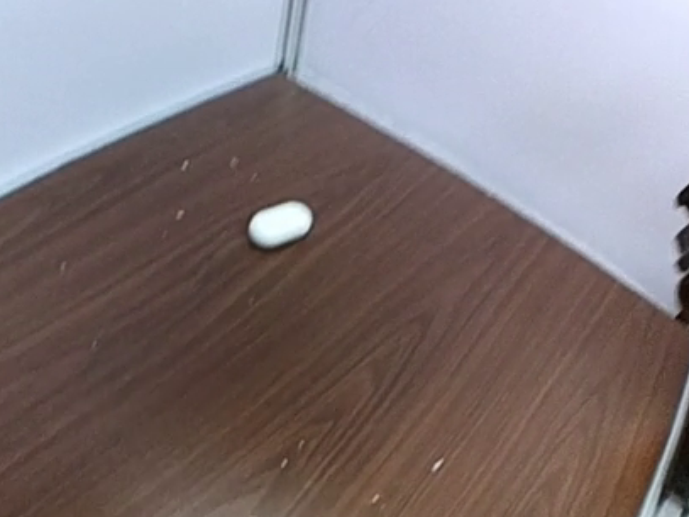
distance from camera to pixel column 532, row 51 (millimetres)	652
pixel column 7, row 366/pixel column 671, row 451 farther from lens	pixel column 671, row 451
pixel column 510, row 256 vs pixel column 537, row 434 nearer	pixel column 537, row 434
